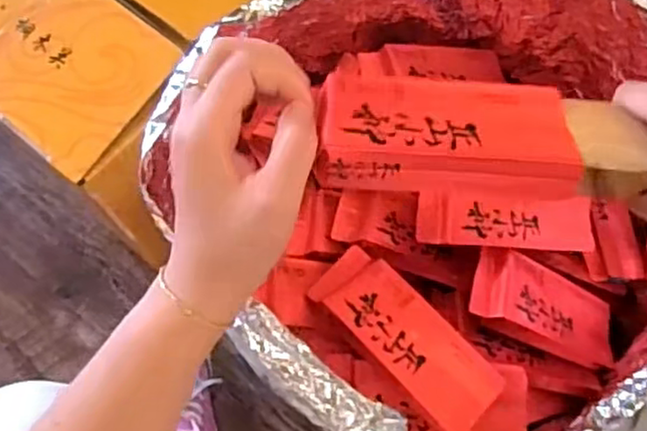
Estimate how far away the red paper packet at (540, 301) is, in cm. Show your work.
Edge pixels: (472, 282), (613, 360)
True span ≈ 12.0 cm
Span in the image = √((613 - 472)² + (360 - 282)²) = 161 px
Focal length ≈ 670 px
Distance from the camera = focal length × true span / span in the image = 670 × 12.0 / 161 = 49.9 cm
